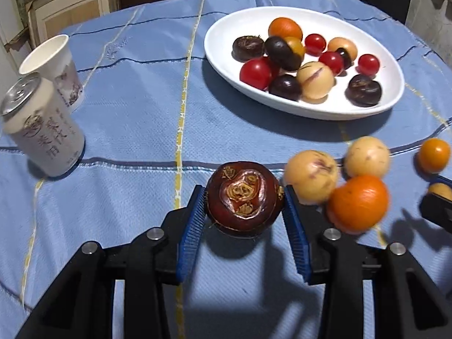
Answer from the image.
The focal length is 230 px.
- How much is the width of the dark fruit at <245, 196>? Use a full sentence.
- A grasp on the dark fruit at <245, 196> requires a jaw opening of about 1.6 inches.
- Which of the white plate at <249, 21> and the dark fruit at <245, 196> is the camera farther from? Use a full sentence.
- Between the white plate at <249, 21> and the dark fruit at <245, 196>, the object deeper in the scene is the white plate.
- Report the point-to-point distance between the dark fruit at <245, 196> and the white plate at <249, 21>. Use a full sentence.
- Measured point to point, the dark fruit at <245, 196> and the white plate at <249, 21> are 11.4 inches apart.
